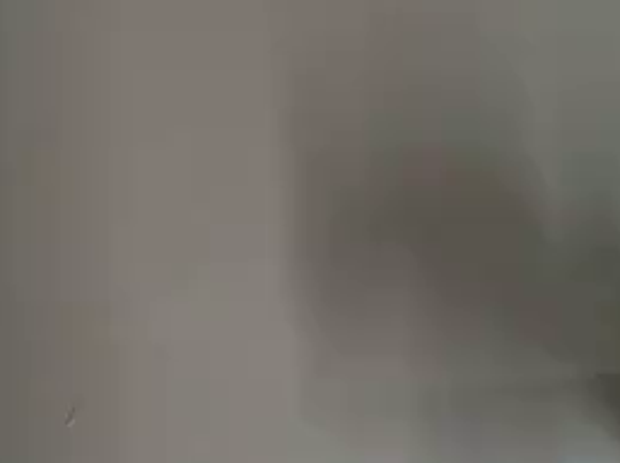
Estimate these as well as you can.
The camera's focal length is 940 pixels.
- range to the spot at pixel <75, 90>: 25.2 in.
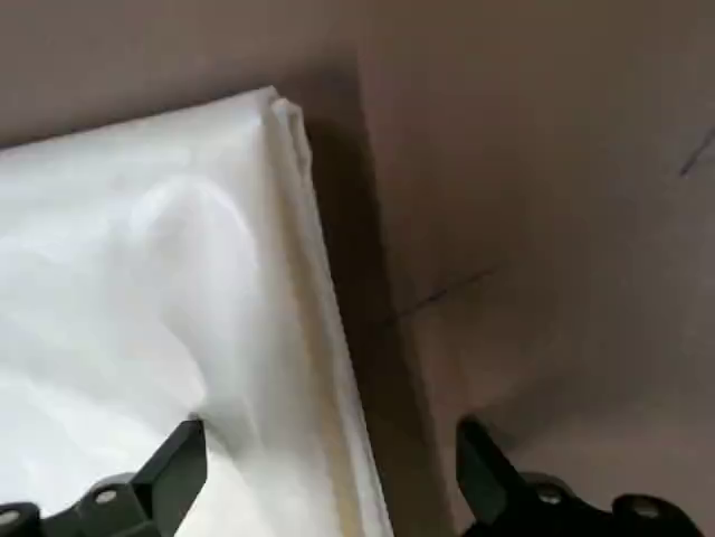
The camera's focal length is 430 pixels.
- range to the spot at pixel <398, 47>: 3.9 in.
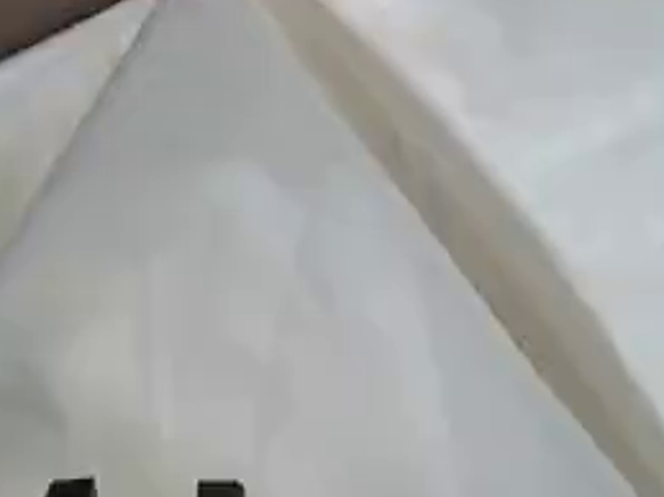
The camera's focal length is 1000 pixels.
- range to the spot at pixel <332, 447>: 13.1 in.
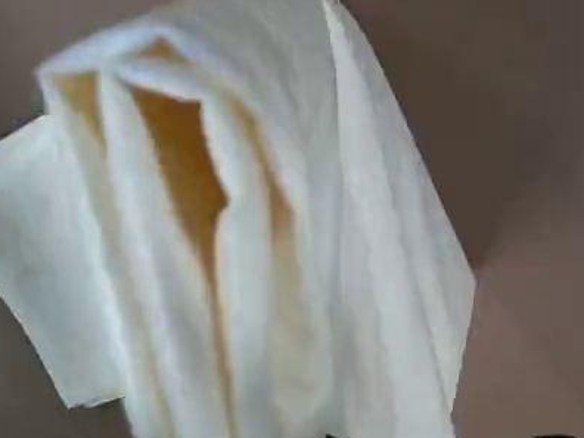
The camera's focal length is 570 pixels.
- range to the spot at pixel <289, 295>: 4.8 in.
